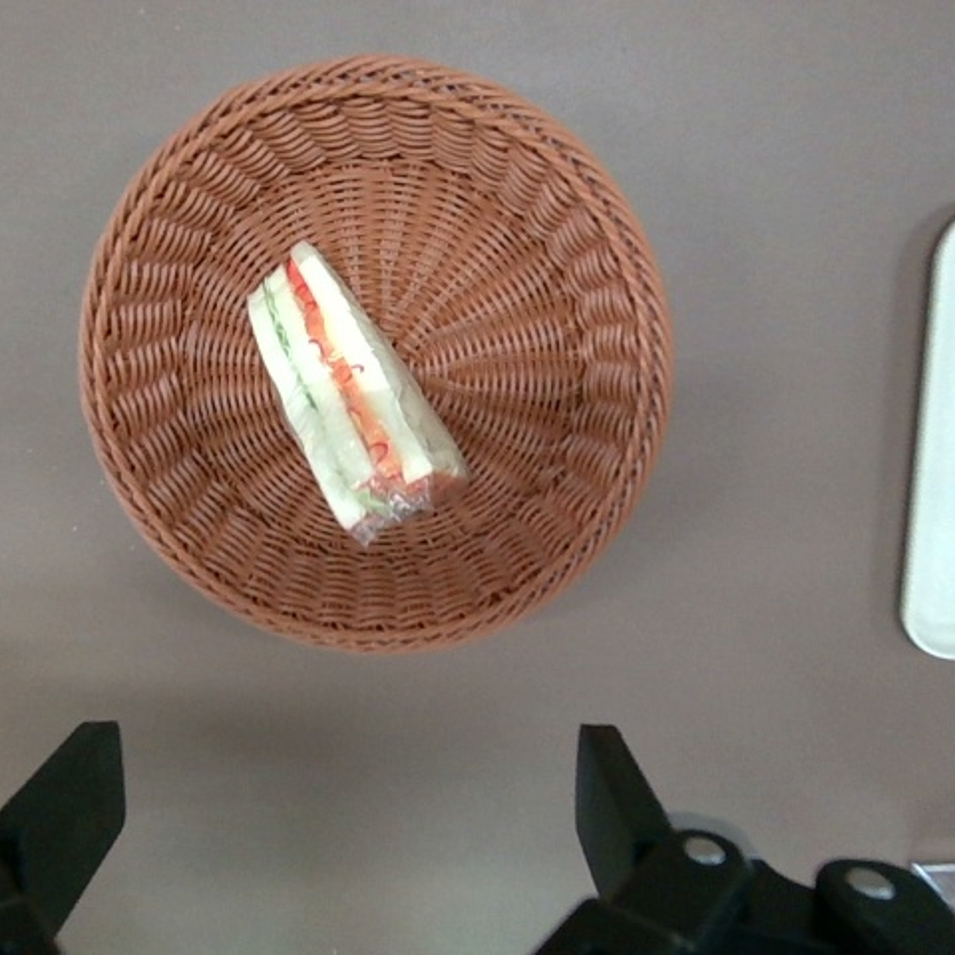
gripper advance to level with the basket at [568, 239] (m)	0.240
